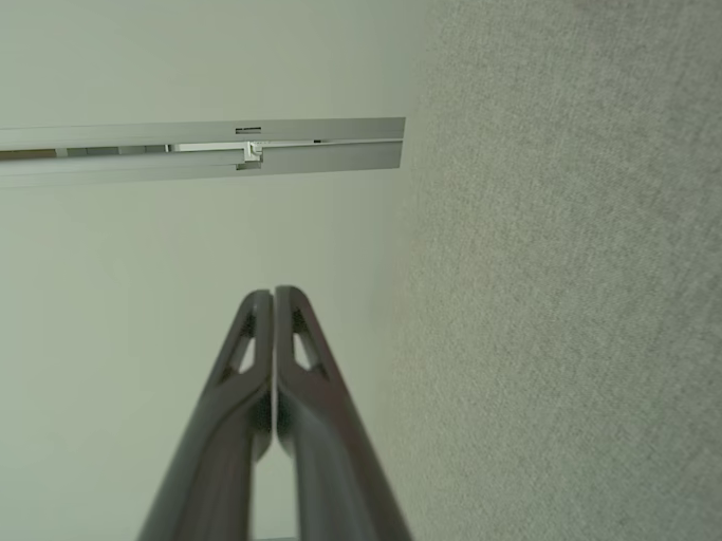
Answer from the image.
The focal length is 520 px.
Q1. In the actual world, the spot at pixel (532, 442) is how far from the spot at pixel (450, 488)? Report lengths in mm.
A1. About 107 millimetres.

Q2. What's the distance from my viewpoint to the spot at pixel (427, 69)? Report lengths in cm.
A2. Close to 36.3 centimetres.

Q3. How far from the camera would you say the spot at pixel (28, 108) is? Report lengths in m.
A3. Approximately 0.602 metres.

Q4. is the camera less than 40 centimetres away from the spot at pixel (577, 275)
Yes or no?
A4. Yes.

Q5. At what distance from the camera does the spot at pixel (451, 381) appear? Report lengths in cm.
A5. Maybe 32.9 centimetres.

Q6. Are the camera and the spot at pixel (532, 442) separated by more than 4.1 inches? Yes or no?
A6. Yes.

